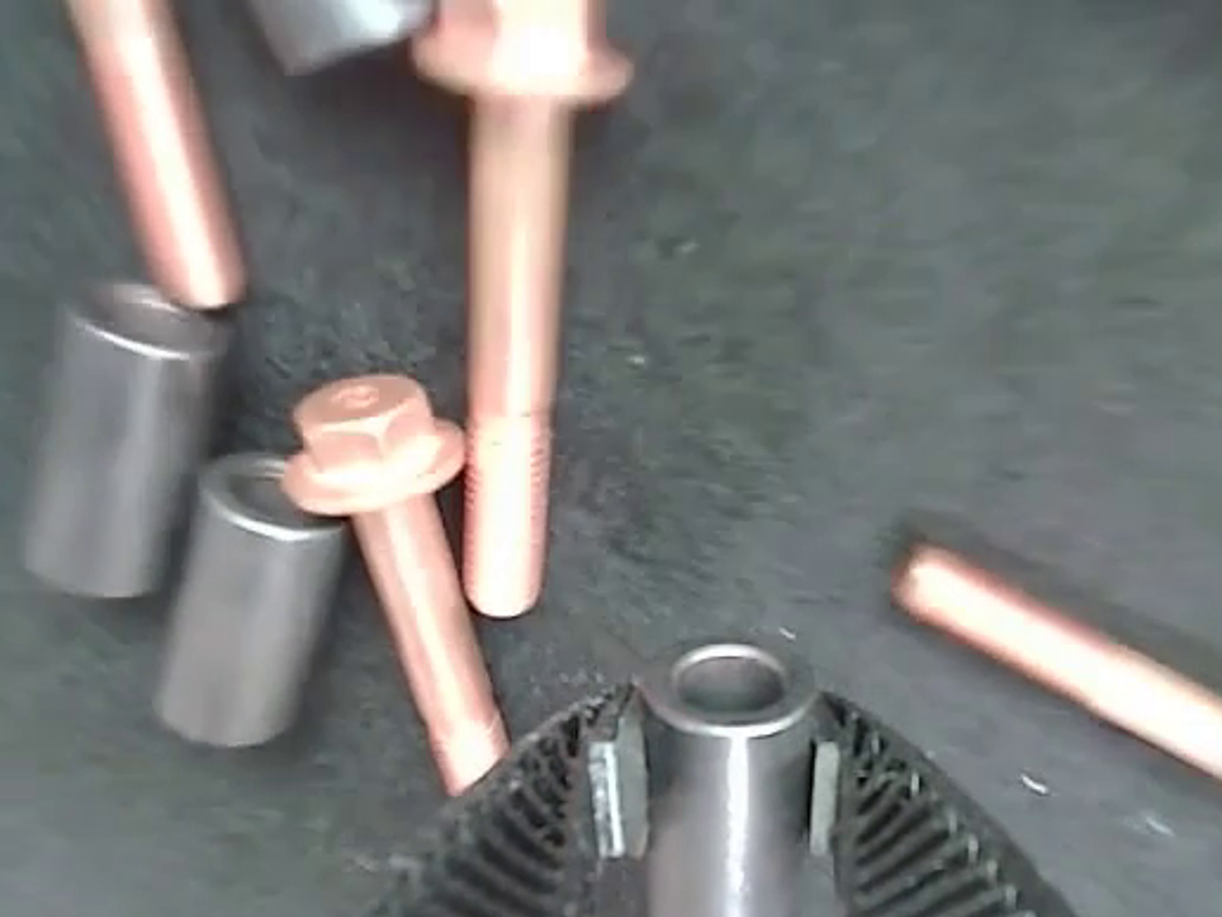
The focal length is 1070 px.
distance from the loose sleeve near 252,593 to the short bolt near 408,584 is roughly 1.9 centimeters
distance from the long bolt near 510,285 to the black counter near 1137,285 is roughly 7.6 centimeters
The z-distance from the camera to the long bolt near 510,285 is 12.4 centimeters.
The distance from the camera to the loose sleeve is 13.7 centimeters.
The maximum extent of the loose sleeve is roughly 4.0 centimeters.
